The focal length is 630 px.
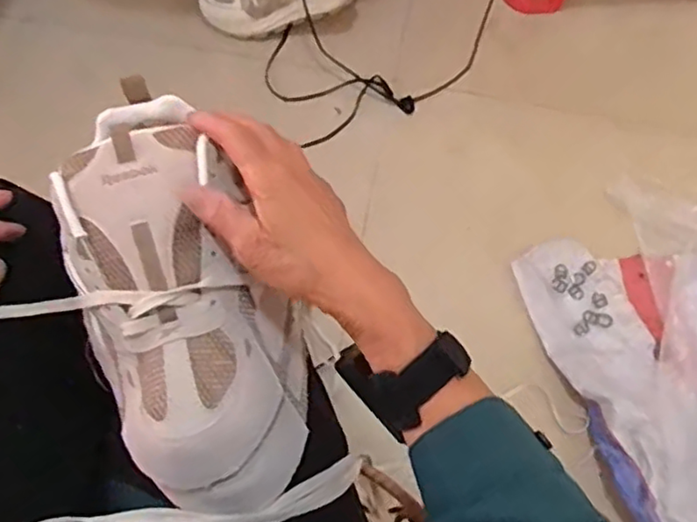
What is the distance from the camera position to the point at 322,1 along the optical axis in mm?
968

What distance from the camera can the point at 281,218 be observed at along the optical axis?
356mm

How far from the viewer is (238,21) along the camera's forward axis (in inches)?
39.58

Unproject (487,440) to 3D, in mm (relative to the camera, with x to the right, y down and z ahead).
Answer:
(74, 96, 333)

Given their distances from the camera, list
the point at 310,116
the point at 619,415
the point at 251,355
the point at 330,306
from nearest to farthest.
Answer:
1. the point at 330,306
2. the point at 251,355
3. the point at 619,415
4. the point at 310,116

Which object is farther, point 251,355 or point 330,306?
point 251,355

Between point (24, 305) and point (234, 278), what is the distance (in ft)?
0.513

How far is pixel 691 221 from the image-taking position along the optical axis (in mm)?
823

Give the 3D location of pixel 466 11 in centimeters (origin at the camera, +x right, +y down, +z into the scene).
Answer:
(18.9, -39.7, 100.8)

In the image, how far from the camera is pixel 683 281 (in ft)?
2.752

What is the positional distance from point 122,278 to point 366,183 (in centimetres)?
60.2

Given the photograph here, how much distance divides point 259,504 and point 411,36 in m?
0.818

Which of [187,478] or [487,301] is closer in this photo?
[187,478]

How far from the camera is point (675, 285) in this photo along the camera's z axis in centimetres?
84.6

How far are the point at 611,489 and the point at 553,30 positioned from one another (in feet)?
2.348

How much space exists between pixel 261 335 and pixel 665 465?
1.954ft

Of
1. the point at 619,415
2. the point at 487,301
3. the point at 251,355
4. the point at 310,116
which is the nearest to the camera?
the point at 251,355

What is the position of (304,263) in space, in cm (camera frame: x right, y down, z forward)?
(-2.4, 0.1, 35.2)

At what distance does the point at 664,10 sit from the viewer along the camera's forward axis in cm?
118.9

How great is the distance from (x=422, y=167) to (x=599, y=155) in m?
0.267

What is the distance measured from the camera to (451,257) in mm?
916

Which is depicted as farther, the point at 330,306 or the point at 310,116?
the point at 310,116

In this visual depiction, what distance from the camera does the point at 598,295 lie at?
884mm
